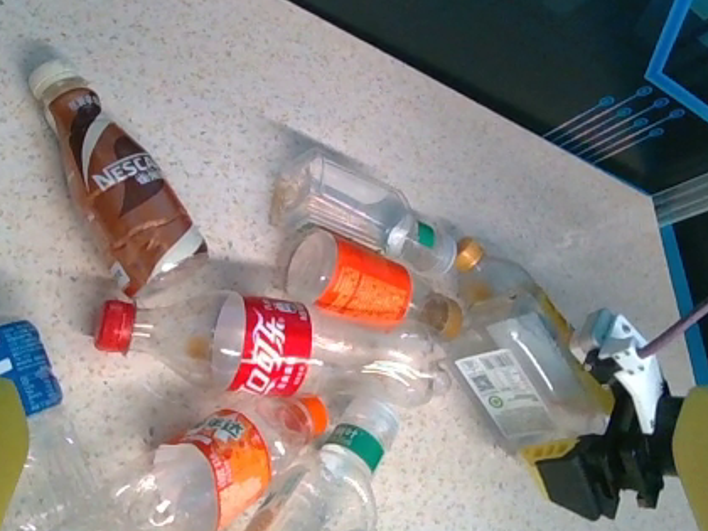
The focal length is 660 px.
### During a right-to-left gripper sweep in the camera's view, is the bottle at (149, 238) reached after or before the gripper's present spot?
after

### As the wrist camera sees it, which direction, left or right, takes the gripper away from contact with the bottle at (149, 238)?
right

